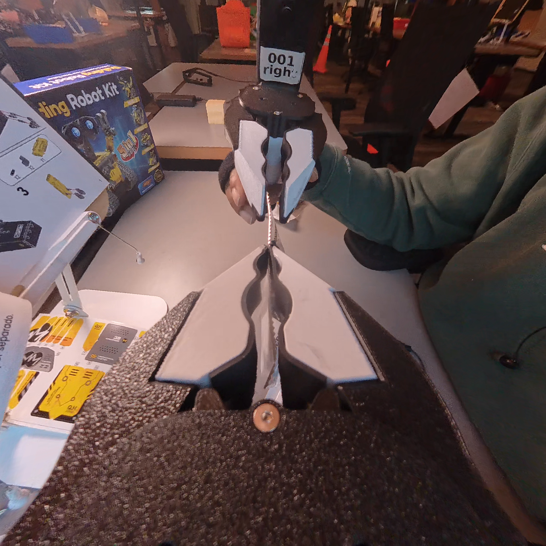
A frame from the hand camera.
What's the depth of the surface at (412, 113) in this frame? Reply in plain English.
Around 100.5 centimeters.
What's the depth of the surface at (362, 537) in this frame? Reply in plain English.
Around 3.7 centimeters.
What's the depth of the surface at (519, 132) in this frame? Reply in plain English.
Around 27.0 centimeters.
